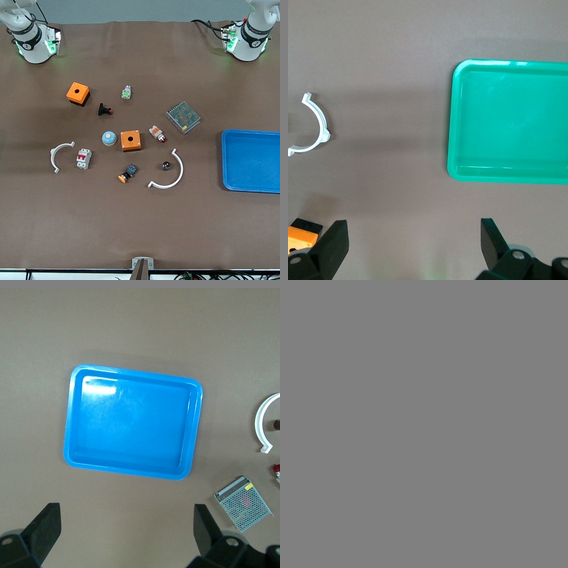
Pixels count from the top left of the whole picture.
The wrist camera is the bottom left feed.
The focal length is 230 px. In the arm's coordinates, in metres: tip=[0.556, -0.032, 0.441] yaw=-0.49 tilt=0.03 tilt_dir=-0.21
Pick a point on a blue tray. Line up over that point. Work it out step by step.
Blue tray: at (133, 428)
Where the gripper would land: (133, 440)
Offset right in the image ~ 0.002 m
Offset up in the image ~ 0.033 m
Image right, in the arm's axes = (cos(yaw), sin(yaw)) = (cos(-0.49), sin(-0.49)) = (0.882, -0.471)
Image up, in the arm's axes = (-sin(yaw), cos(yaw)) = (0.471, 0.882)
Move = offset right * image right + offset up * image up = 0.002 * (0.882, -0.471) + 0.033 * (0.471, 0.882) = (0.017, 0.028) m
Goal = tip + move = (0.556, -0.032) + (0.017, 0.028) = (0.573, -0.004) m
Distance to move = sqrt(0.017**2 + 0.028**2) = 0.033 m
Lined up before moving (within 0.02 m)? 0.033 >= 0.02, so no
